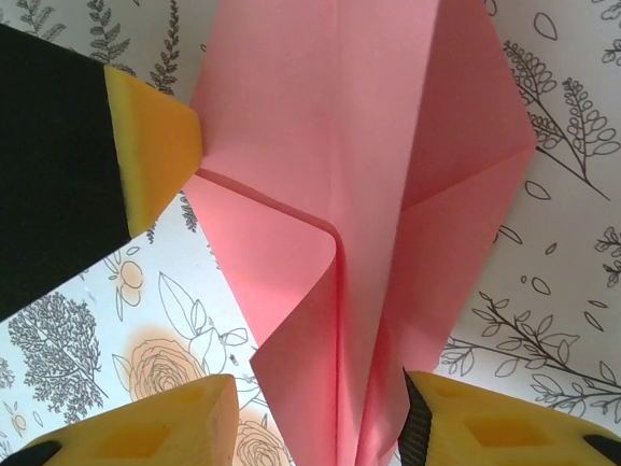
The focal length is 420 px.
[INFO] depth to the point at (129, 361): 16.5 centimetres
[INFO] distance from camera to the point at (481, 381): 11.3 centimetres
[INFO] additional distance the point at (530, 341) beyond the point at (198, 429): 4.1 centimetres
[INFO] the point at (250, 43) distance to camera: 11.3 centimetres
